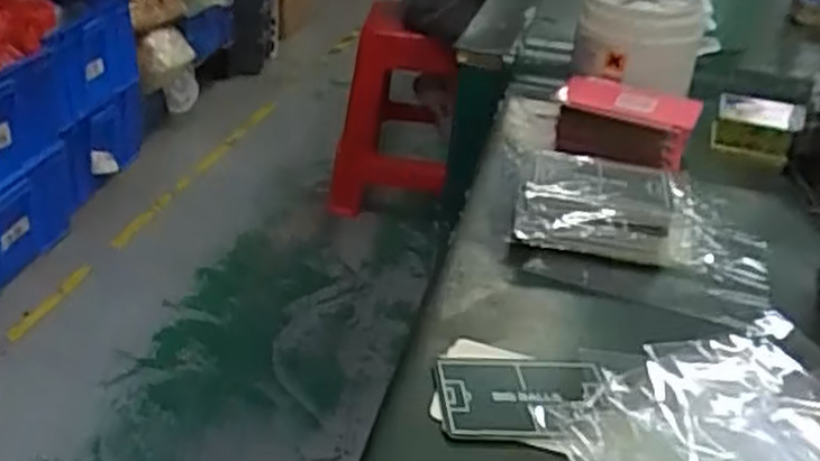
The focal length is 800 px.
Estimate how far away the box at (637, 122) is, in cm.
60.7
